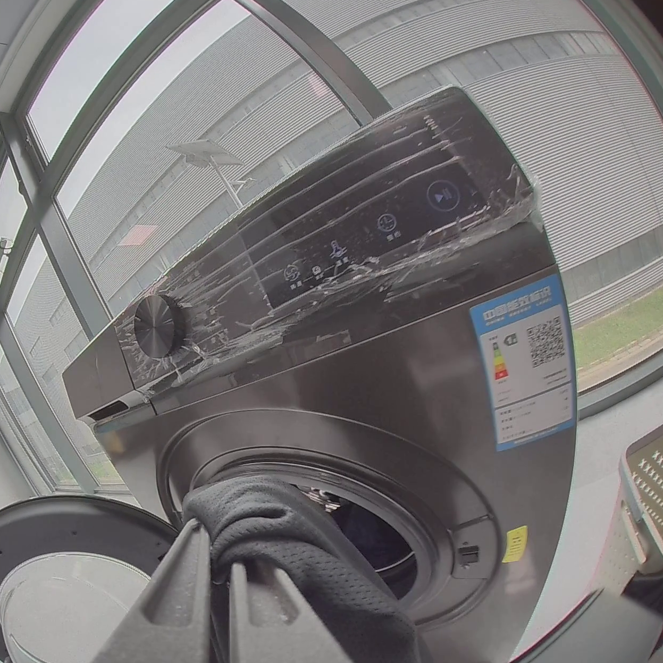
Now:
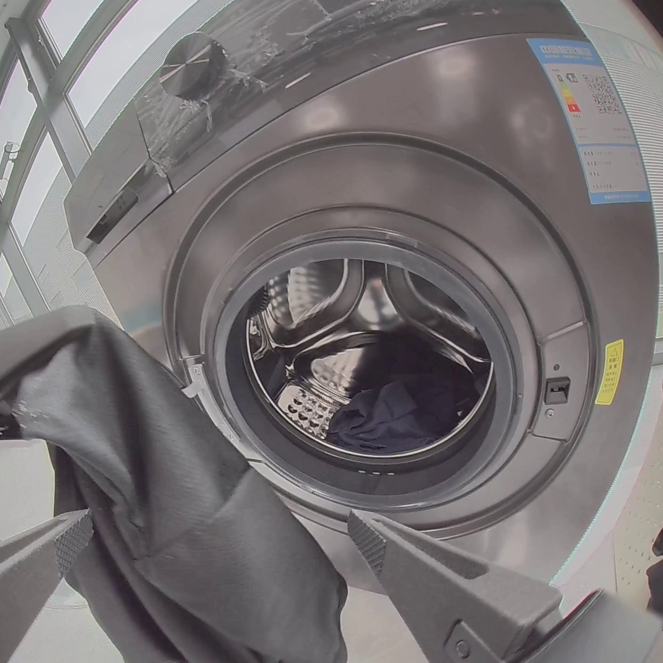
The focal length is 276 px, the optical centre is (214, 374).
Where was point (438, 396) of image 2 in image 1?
hidden
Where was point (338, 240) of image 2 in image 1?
[286, 471]
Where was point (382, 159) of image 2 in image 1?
[315, 426]
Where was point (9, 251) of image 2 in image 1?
[4, 337]
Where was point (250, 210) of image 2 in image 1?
[219, 437]
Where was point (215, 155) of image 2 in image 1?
[186, 400]
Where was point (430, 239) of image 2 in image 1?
[355, 475]
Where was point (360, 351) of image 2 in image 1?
hidden
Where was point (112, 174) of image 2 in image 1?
[104, 382]
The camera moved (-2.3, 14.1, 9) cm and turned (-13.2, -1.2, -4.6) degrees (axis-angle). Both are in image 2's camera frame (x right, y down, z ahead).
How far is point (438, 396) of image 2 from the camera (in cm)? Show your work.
Match in image 1: hidden, so can't triangulate
Depth ≈ 36.4 cm
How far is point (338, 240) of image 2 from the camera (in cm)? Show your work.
Match in image 1: (286, 471)
Lens distortion: too large to triangulate
Depth ≈ 18.5 cm
